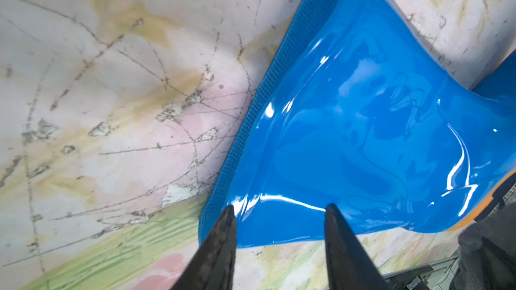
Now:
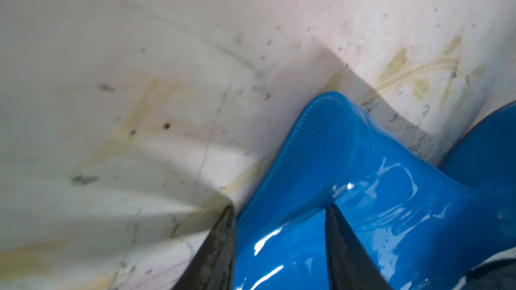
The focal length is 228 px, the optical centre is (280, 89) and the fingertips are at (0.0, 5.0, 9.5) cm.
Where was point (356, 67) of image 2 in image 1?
out of view
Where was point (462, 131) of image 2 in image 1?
[485, 68]
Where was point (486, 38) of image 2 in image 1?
out of view
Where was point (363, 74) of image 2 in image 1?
out of view
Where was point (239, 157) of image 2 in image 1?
[285, 2]
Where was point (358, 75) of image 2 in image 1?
out of view
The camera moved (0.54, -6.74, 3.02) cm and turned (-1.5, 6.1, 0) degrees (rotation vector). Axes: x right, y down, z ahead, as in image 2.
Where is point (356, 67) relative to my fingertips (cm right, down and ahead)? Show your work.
In image 1: out of view, so can't triangulate
Depth by eye ~ 9.6 cm
Right of the camera = (x - centre x) * depth / focal length = (356 - 280) * 9.6 / 228 = 3.2 cm
Down from the camera = (y - centre y) * depth / focal length = (67 - 89) * 9.6 / 228 = -0.9 cm
From the fingertips = (right, down, depth) - fingertips = (3.2, -0.9, 9.6) - (0.0, 5.0, 9.5) = (3.2, -5.9, 0.1) cm
Would closing now pinch that exact spot? no
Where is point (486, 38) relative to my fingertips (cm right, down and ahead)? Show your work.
In image 1: out of view, so can't triangulate
Depth by eye ~ 16.1 cm
Right of the camera ~ 14.6 cm
Down from the camera ~ -3.4 cm
From the fingertips = (right, down, depth) - fingertips = (14.6, -3.4, 16.1) - (0.0, 5.0, 9.5) = (14.6, -8.4, 6.6) cm
Would closing now pinch that exact spot? no
